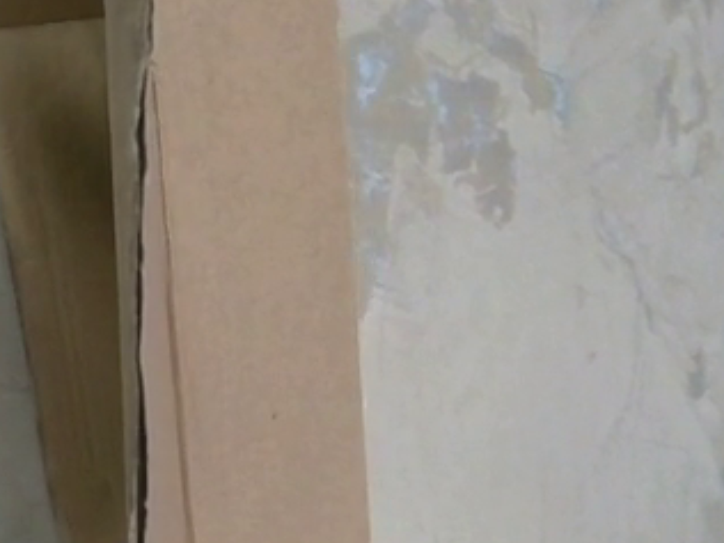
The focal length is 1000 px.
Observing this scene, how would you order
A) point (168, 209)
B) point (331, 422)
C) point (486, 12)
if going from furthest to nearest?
point (486, 12) > point (331, 422) > point (168, 209)

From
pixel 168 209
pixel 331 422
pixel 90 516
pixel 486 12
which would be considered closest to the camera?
pixel 168 209

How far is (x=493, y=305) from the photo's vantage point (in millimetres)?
423

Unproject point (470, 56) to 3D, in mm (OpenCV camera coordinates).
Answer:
(39, -83, 413)

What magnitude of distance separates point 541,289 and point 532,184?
0.144 feet

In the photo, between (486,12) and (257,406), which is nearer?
(257,406)

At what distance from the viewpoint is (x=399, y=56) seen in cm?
38.9

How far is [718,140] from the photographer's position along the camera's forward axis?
521 millimetres

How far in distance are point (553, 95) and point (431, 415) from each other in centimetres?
14.5

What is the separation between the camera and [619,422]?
0.47 metres

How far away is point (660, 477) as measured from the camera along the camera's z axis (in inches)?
19.53

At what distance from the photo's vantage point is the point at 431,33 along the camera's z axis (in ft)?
1.31

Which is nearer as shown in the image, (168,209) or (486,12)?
(168,209)

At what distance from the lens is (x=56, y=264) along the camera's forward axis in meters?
0.28

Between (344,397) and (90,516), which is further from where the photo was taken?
(90,516)

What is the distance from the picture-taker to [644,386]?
19.14 inches

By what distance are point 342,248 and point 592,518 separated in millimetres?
284

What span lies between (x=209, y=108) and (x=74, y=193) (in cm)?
9.2

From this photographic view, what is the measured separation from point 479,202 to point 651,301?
11.7 cm

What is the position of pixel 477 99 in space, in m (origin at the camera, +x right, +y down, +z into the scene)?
(0.042, -0.066, 0.416)

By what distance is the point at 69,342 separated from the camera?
0.28 m

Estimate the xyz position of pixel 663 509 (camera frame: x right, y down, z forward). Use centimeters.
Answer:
(13.9, 11.4, 49.8)

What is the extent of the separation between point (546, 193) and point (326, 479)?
0.24 m
